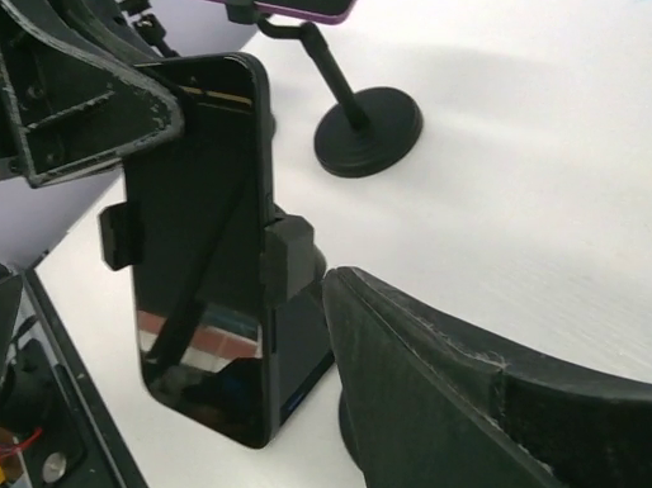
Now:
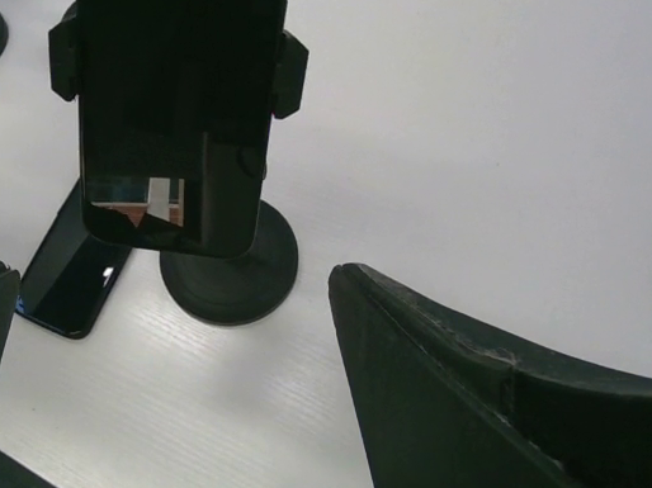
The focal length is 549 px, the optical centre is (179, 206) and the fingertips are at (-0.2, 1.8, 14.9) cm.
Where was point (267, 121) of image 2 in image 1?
[264, 311]
